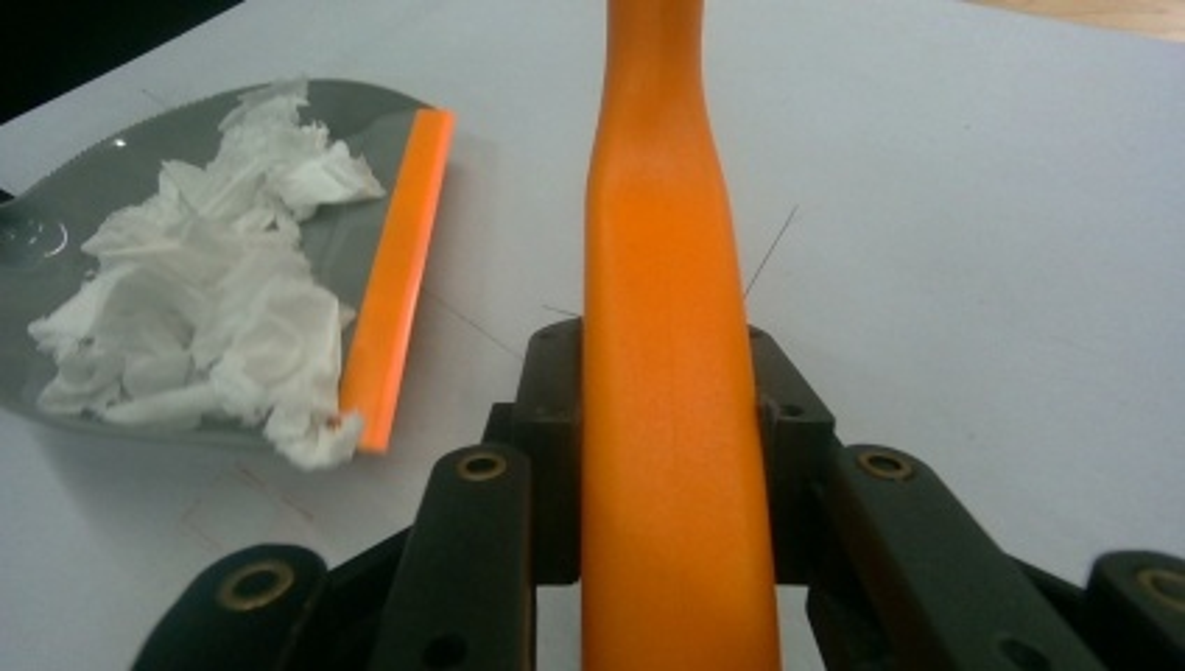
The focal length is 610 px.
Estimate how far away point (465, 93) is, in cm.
33.1
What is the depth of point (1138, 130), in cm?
24.3
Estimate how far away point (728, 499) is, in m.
0.074
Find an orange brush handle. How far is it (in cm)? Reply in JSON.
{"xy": [677, 563], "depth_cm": 7.0}
